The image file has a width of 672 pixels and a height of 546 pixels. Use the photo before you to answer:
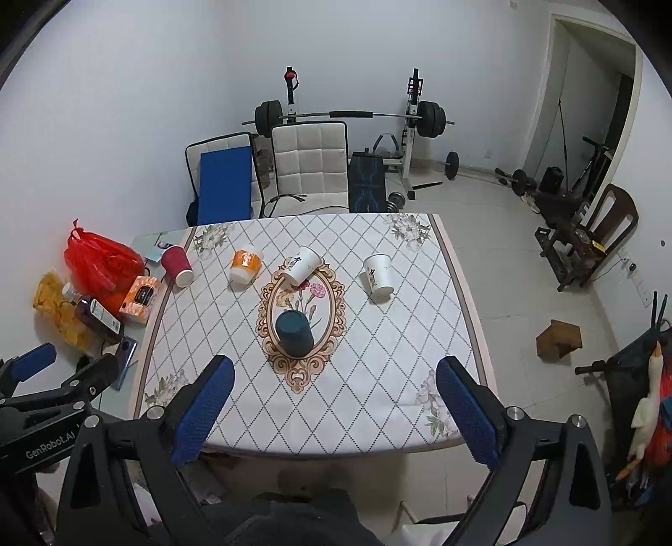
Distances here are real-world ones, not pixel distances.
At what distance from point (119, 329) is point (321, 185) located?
1.175m

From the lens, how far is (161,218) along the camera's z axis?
994mm

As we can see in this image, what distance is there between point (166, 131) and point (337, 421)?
1.357 m

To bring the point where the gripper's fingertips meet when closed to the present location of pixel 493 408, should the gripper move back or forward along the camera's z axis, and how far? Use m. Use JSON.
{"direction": "back", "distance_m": 0.055}

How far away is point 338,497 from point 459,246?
1695 mm

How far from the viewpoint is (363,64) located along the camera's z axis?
150.1 centimetres

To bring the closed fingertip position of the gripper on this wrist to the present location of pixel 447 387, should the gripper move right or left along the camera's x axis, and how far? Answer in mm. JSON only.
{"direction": "right", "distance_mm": 50}

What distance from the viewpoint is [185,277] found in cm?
63.1

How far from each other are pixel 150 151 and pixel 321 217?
2.801ft

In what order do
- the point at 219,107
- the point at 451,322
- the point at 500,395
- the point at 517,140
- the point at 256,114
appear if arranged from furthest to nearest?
the point at 517,140, the point at 256,114, the point at 219,107, the point at 500,395, the point at 451,322

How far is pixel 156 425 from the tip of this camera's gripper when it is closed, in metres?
0.091

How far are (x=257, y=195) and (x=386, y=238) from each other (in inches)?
34.59

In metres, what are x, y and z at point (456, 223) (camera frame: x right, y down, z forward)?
(0.971, -0.491, 1.847)

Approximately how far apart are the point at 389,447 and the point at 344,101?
2.315 metres

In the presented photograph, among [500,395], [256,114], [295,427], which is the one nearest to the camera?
[295,427]

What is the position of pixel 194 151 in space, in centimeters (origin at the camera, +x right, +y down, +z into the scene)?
(-74.2, -71.4, 110.3)

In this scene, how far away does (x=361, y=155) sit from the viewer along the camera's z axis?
2050 millimetres

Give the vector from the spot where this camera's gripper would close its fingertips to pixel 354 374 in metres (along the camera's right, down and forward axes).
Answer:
(0.041, 0.146, 0.378)

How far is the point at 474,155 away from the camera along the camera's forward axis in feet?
7.134

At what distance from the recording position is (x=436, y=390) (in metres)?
0.476

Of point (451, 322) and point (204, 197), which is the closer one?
point (451, 322)

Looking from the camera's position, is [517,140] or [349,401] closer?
[349,401]

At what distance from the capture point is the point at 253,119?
184.7 cm

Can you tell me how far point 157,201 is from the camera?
3.087 ft

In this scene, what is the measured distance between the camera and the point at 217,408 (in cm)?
9.9

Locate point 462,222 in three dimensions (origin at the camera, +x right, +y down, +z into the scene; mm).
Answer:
(1026, -500, 1853)

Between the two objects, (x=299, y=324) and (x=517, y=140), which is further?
(x=517, y=140)
